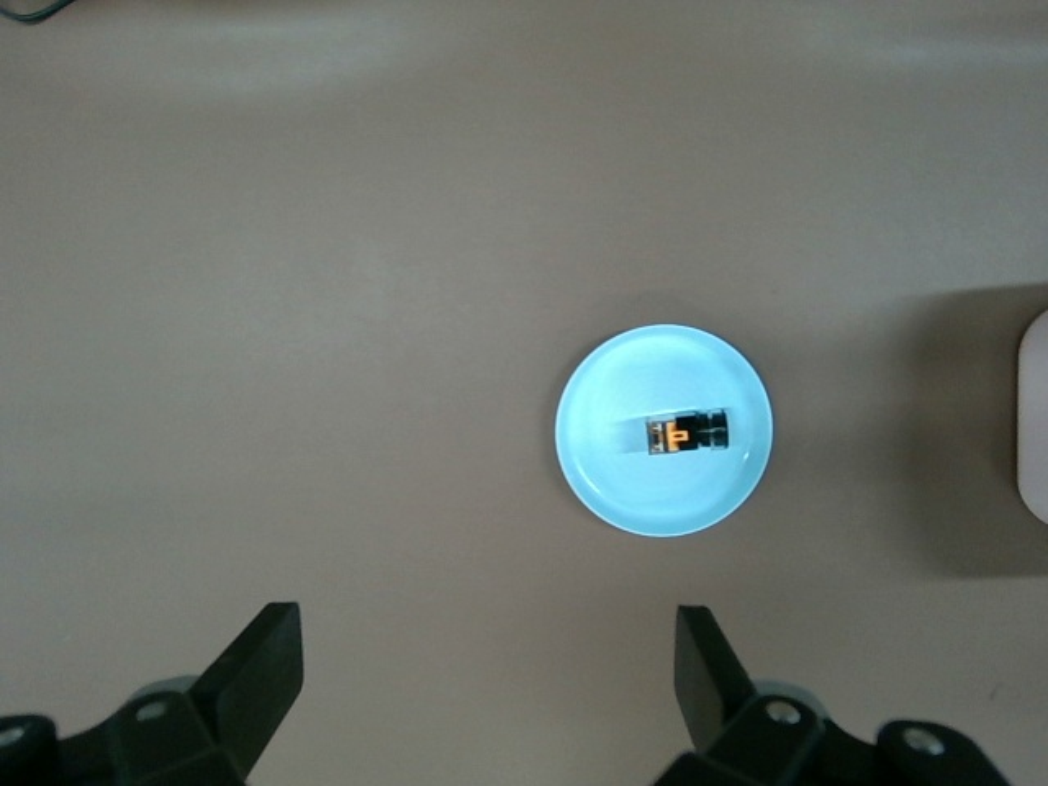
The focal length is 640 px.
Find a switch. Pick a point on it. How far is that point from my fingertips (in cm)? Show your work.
Where the fingertips would meet: at (489, 640), depth ≈ 16.4 cm
Switch: at (688, 436), depth ≈ 52.7 cm
Forward = object depth - fingertip depth = 52.7 - 16.4 = 36.3 cm
Right of the fingertips ≈ 14.3 cm
Down from the fingertips ≈ -3.2 cm
Total distance = √(forward² + right² + down²) = √(36.3² + 14.3² + (-3.2)²) = 39.1 cm
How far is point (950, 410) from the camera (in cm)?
55.0
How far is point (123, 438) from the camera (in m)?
0.593
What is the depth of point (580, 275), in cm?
55.4
